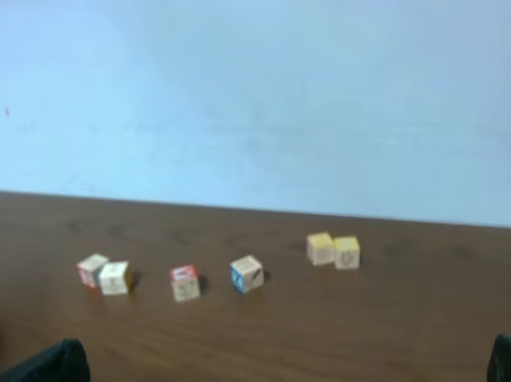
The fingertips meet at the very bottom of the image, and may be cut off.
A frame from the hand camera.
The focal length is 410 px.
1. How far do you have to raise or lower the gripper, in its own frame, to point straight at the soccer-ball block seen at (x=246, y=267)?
18.2 cm down
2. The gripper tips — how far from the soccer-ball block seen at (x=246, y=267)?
40.0 cm
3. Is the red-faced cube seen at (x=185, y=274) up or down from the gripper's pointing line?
down
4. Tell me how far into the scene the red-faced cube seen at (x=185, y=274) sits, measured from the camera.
48.7 cm
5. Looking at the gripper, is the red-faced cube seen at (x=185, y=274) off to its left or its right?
left
